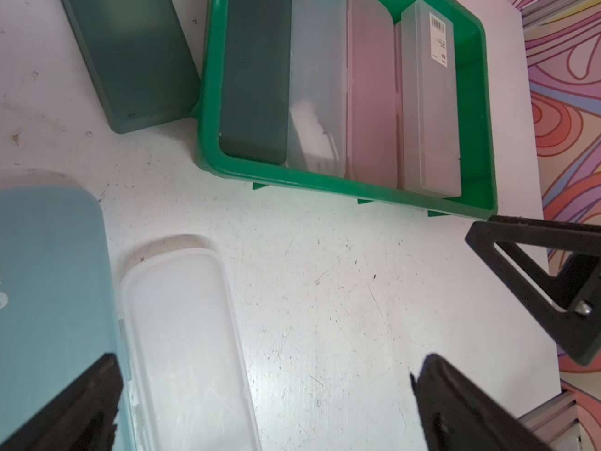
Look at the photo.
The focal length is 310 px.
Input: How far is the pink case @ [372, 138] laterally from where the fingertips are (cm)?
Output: Approximately 11 cm right.
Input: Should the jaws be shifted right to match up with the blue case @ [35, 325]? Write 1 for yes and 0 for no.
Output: 0
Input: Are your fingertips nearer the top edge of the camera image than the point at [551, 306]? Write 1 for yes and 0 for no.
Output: 0.
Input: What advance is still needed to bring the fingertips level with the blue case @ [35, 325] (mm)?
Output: 62 mm or so.
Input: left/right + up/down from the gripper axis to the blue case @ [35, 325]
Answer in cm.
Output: The gripper should go 13 cm left and 5 cm down.
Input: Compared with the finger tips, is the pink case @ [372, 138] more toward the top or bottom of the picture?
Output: The pink case @ [372, 138] is nearer the top of the picture than the finger tips.
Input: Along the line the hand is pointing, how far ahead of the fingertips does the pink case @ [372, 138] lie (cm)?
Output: Around 26 cm to go.
